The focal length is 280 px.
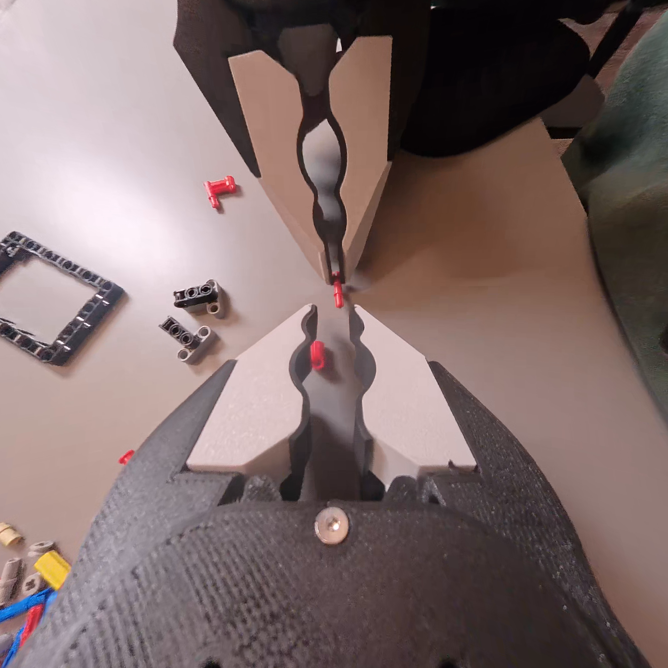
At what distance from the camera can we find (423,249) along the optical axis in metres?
0.181

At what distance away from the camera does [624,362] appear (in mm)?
155

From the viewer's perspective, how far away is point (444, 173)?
0.658 feet

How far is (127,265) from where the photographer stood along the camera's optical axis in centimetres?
18.1

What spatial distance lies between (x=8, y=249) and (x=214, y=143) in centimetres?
15.4

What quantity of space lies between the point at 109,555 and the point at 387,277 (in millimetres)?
164

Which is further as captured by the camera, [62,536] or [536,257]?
[536,257]

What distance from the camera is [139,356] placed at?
0.531 ft

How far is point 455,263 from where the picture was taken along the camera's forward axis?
178 millimetres

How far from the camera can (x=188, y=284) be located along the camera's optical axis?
17.6 centimetres

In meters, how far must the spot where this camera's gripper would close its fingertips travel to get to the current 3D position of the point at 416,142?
0.144

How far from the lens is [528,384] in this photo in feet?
0.500

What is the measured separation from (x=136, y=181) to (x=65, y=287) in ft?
0.294

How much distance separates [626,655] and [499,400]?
0.120 m

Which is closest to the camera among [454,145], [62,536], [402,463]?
[402,463]

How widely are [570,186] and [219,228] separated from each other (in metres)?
0.243

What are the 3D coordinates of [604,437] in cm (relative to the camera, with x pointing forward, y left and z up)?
(14.3, -13.8, -5.3)

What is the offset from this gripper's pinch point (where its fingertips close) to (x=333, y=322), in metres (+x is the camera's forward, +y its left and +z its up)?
(0.014, 0.000, -0.008)

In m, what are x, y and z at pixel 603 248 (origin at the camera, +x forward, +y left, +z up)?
(0.164, -0.158, 0.050)

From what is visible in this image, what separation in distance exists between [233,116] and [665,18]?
0.760 ft

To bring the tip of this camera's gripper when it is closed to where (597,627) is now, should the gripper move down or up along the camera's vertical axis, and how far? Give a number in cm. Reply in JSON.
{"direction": "down", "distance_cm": 5.9}

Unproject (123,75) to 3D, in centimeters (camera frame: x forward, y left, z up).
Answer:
(24.1, 18.1, 22.3)

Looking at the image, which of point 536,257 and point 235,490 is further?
point 536,257

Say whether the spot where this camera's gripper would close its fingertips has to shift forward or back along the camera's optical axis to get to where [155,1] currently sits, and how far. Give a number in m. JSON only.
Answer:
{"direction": "forward", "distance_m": 0.123}

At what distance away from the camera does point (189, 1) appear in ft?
0.322

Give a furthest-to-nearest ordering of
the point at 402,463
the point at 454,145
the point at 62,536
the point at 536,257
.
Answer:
the point at 454,145
the point at 536,257
the point at 62,536
the point at 402,463
